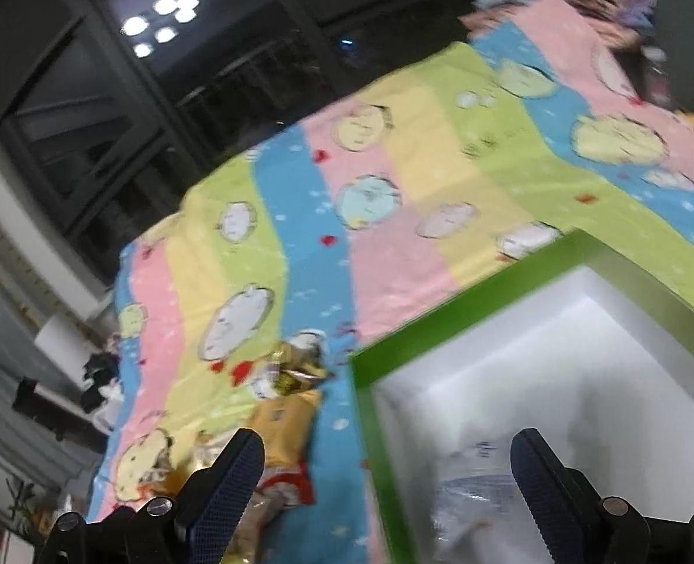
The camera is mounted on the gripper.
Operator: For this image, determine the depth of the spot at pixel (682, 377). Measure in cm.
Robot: 15.0 centimeters
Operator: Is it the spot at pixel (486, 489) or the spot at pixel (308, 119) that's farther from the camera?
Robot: the spot at pixel (308, 119)
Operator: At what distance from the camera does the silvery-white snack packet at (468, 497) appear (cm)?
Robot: 15.0 centimeters
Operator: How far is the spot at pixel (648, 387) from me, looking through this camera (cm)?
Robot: 16.8 centimeters
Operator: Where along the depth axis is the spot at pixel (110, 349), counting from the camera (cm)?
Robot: 73.4 centimeters
